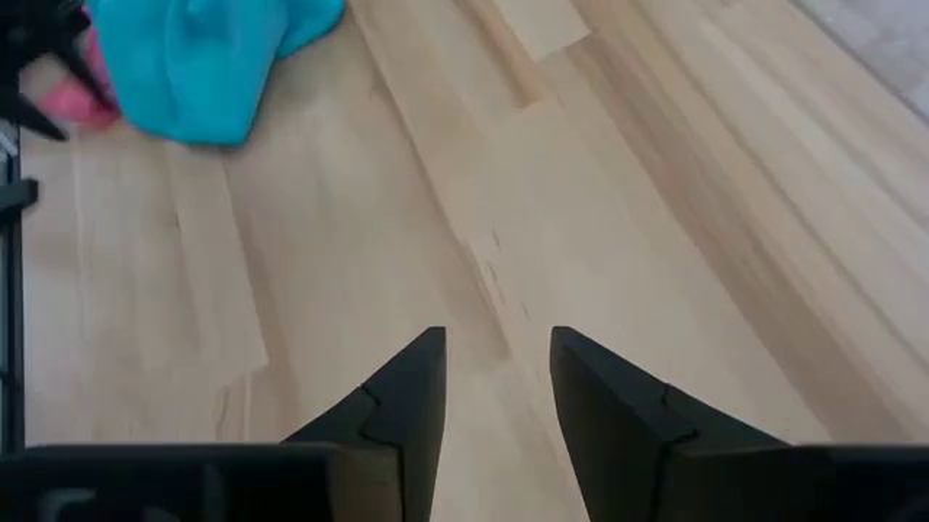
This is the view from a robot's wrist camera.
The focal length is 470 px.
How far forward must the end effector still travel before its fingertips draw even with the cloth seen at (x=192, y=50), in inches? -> 11.1in.
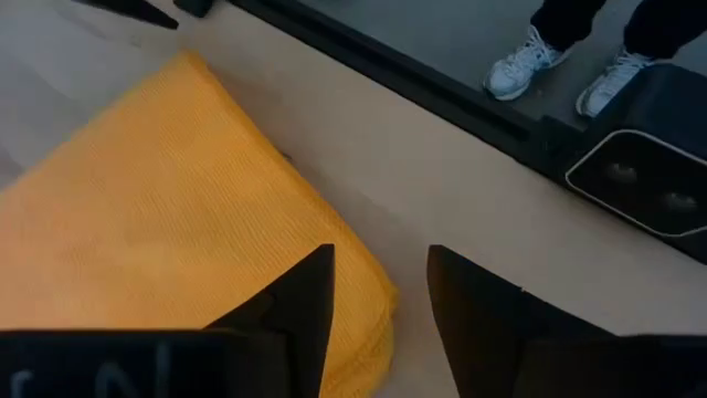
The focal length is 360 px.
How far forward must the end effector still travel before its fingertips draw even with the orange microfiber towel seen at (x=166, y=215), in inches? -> 2.4in.
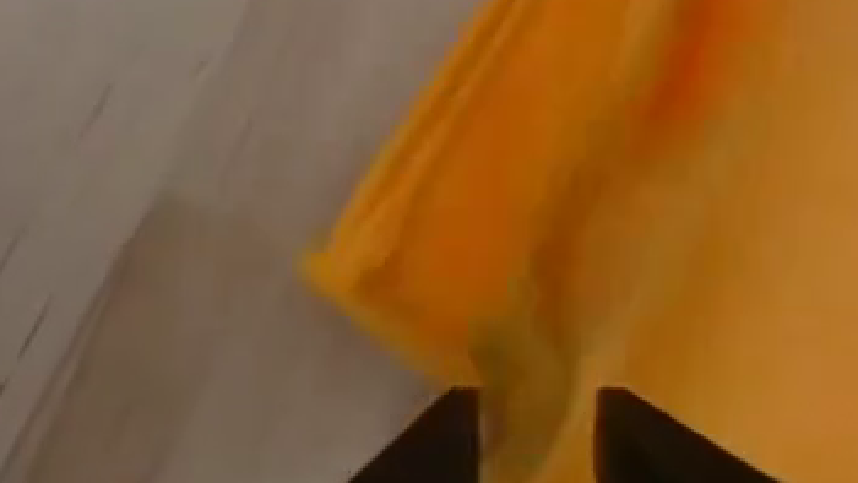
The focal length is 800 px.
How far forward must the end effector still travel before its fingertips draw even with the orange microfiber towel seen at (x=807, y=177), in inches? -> 1.8in.
